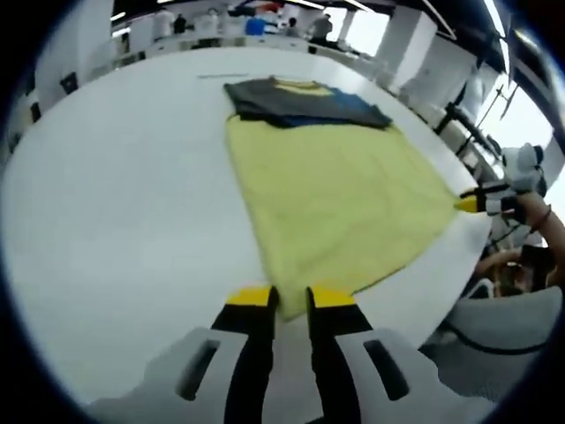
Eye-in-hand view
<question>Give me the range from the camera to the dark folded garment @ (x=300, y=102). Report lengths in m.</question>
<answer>around 0.296 m</answer>
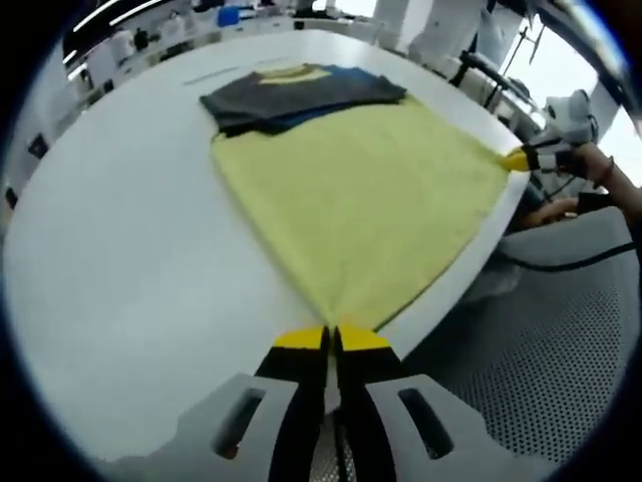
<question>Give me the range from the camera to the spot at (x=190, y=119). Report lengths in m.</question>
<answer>around 0.223 m</answer>
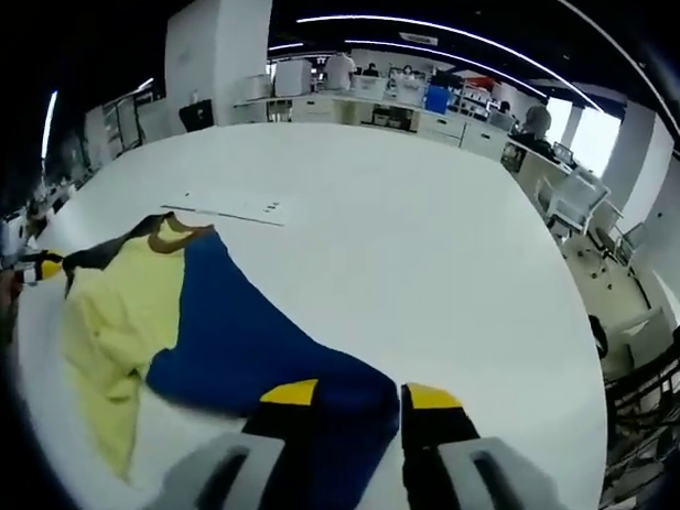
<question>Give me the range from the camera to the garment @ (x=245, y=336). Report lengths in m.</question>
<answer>around 0.174 m</answer>
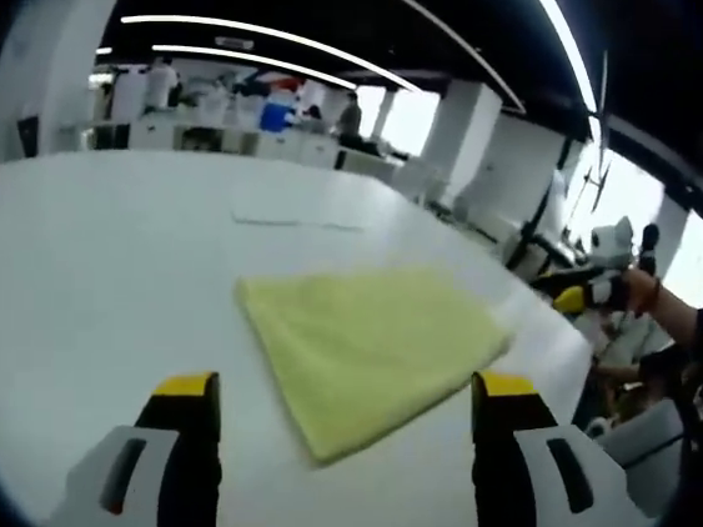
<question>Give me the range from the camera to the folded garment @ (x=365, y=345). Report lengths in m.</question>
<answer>around 0.288 m</answer>
